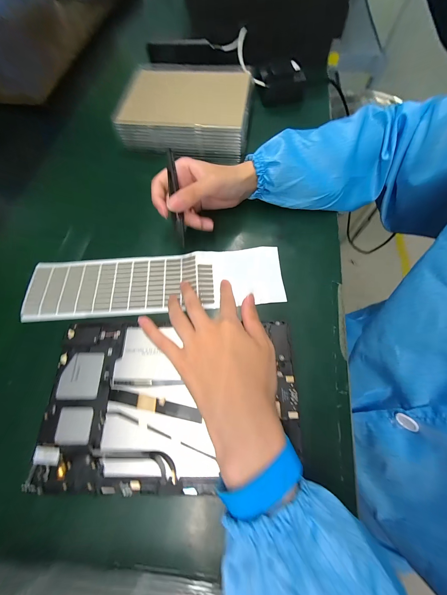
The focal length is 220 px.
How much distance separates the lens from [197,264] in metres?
0.30

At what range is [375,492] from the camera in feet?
0.86

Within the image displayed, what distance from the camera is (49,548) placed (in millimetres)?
197

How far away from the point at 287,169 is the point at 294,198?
1.67 inches

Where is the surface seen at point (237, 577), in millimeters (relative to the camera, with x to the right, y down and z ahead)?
(9, 176, 140)

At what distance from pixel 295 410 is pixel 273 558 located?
0.10 metres

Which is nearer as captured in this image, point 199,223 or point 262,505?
point 262,505

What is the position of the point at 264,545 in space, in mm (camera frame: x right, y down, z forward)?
(25, 148, 133)

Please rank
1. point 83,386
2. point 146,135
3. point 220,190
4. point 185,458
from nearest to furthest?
point 185,458, point 83,386, point 220,190, point 146,135

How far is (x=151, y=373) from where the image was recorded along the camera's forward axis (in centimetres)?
22.6

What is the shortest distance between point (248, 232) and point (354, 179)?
0.16 meters

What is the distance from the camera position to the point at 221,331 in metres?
0.21

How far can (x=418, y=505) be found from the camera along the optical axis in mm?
221

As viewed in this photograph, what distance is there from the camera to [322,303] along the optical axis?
28.8cm

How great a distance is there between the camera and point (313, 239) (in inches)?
12.46

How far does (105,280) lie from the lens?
297mm

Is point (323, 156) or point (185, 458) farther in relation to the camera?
point (323, 156)

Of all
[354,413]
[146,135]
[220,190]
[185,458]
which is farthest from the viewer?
[146,135]

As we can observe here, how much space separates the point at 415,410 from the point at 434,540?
110mm

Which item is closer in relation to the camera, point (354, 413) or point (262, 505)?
point (262, 505)

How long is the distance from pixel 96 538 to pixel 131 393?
136 mm

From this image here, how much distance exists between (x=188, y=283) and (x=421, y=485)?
325mm

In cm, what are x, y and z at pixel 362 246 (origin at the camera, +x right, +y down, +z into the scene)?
(64.3, -23.5, 102.6)
